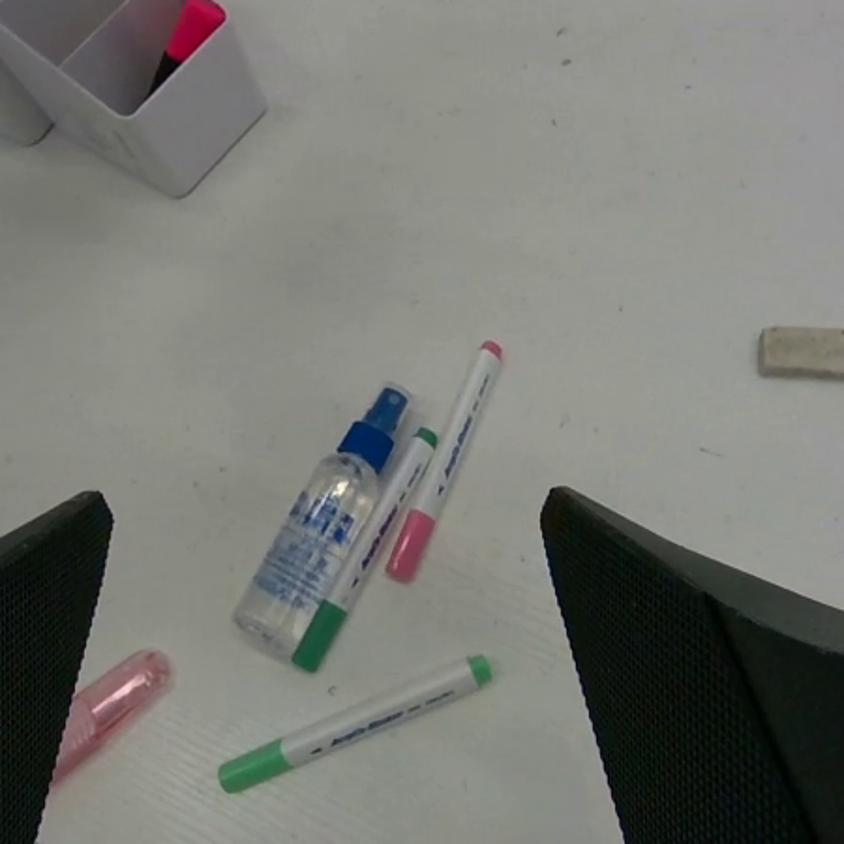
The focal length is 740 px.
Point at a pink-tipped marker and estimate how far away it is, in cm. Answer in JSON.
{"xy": [419, 526], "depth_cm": 33.0}
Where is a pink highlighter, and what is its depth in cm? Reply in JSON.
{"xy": [132, 685], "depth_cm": 33.3}
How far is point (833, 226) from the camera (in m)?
0.35
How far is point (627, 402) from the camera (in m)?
0.34
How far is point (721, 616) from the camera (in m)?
0.08
